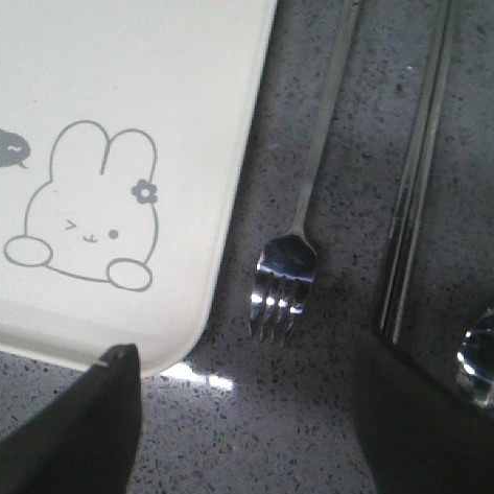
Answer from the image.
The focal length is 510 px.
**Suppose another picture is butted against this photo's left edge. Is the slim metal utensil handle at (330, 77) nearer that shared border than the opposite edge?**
no

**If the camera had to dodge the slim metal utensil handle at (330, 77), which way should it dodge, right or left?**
left

